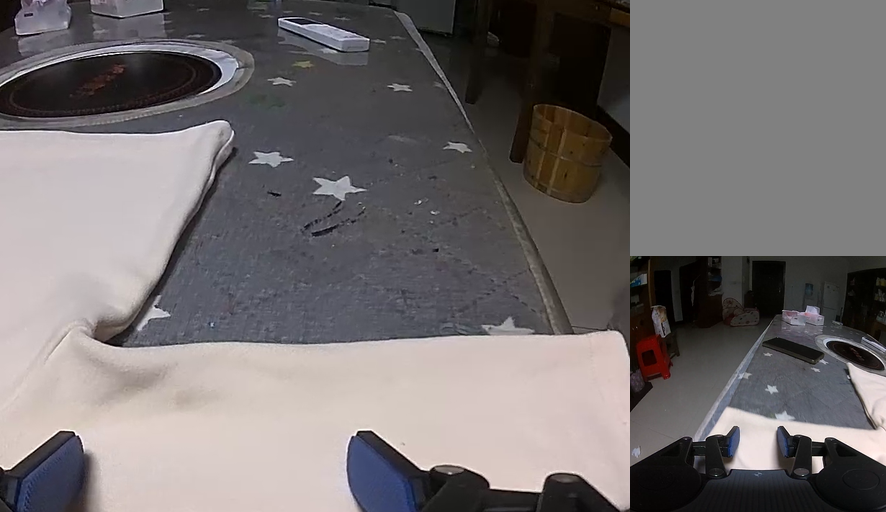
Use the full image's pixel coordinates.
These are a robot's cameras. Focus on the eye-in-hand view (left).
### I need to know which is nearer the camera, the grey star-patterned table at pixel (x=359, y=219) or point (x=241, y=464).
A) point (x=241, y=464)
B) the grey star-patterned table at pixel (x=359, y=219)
A

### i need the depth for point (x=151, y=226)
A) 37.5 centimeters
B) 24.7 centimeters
B

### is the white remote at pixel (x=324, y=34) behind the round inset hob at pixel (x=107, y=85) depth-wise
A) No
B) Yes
B

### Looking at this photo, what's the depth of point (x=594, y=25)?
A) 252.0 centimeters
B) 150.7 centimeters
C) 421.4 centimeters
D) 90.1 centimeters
A

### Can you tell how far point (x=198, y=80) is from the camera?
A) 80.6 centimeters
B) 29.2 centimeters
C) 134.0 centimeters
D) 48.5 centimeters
D

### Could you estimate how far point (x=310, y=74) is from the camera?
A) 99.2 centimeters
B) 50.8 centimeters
B

